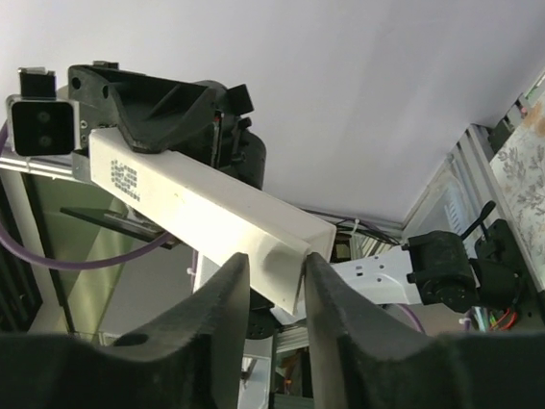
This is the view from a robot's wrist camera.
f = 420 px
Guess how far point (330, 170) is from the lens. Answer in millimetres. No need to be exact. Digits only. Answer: 838
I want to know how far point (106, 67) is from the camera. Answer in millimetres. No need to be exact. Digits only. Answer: 272
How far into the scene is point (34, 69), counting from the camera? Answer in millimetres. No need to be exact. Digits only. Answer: 304
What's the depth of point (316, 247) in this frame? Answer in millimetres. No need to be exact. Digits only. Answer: 148
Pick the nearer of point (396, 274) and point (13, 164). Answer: point (396, 274)
